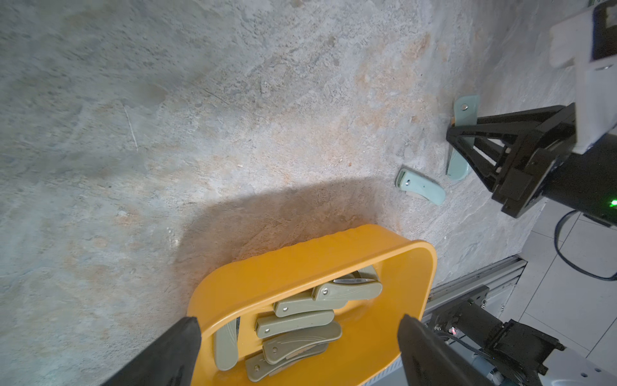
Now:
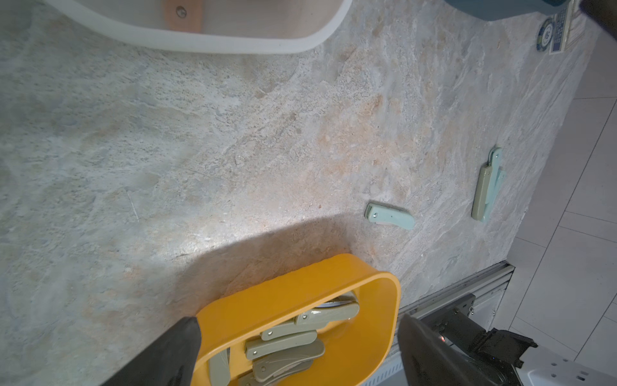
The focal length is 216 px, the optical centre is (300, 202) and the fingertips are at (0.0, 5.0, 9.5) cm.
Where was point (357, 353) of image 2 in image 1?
[377, 337]
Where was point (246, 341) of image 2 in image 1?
[258, 316]
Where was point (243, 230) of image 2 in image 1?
[263, 181]
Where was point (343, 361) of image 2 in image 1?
[361, 346]
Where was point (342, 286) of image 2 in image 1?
[371, 255]
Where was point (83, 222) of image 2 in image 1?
[64, 140]
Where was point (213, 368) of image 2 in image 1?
[219, 344]
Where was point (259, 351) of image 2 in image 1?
[271, 329]
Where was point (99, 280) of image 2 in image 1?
[84, 223]
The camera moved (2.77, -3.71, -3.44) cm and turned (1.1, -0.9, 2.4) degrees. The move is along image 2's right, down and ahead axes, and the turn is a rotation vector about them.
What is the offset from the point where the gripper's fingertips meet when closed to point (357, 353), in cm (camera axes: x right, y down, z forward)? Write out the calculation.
Match in image 1: (377, 337)
Lens distortion: small
With the camera's turn undone = (377, 337) rotated by (-1.1, 0.9, -2.4) degrees = (388, 340)
Shift in x = 388 - 357 = 31 px
Pixels from centre = 388 - 300 = 88 px
Depth = (focal length * move right - pixels from centre * move ahead) / shift = (216 * 2.77 - 88 * (-3.44)) / 31 = (598.32 - (-302.72)) / 31 = 901.04 / 31 = 29.1 cm
Right of the camera: about 7.8 cm
Down from the camera: about 19.1 cm
From the fingertips = (right, down, depth) - fingertips = (7.8, 19.1, 29.1) - (0.0, 5.0, 9.5) = (7.8, 14.1, 19.6) cm
Would closing now pinch that exact spot? no
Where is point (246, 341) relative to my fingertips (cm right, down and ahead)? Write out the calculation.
Match in image 1: (258, 316)
Lens distortion: small
With the camera's turn undone = (258, 316) rotated by (-1.1, 0.9, -2.4) degrees = (266, 323)
Shift in x = 266 - 246 = 20 px
Pixels from centre = 266 - 300 = -34 px
Depth = (focal length * move right - pixels from centre * move ahead) / shift = (216 * 2.77 - (-34) * (-3.44)) / 20 = (598.32 - 116.96) / 20 = 481.36 / 20 = 24.1 cm
Right of the camera: about -6.0 cm
Down from the camera: about 14.5 cm
From the fingertips = (right, down, depth) - fingertips = (-6.0, 14.5, 24.1) - (0.0, 5.0, 9.5) = (-6.0, 9.5, 14.6) cm
Would closing now pinch that exact spot? no
